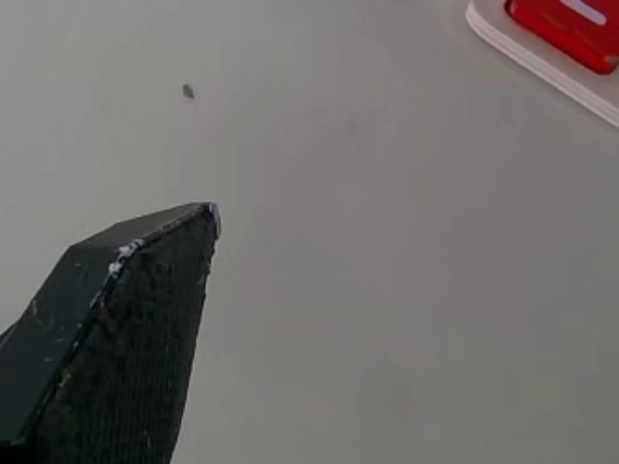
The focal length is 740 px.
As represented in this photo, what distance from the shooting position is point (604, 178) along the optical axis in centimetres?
16.7

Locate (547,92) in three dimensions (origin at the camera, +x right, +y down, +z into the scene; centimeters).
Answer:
(5.8, -3.4, 17.4)

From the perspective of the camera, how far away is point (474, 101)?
0.172 meters

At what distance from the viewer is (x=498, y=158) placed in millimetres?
168

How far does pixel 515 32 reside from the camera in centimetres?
17.7

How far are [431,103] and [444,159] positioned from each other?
15 millimetres

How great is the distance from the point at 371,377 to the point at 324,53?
3.05 inches

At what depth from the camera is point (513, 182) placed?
6.53 inches

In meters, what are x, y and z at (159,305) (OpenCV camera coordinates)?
(-0.016, 0.008, 0.083)

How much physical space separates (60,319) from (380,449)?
79 millimetres

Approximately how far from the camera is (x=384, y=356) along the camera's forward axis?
142 mm

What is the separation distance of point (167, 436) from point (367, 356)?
6.2cm

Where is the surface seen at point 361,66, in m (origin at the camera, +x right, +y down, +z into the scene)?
(0.012, -0.039, 0.173)

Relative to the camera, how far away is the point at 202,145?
16.1 centimetres

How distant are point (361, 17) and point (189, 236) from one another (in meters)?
0.103

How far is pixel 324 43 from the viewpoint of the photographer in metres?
0.174

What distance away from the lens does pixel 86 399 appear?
6.8cm

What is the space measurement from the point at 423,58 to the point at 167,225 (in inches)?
4.20
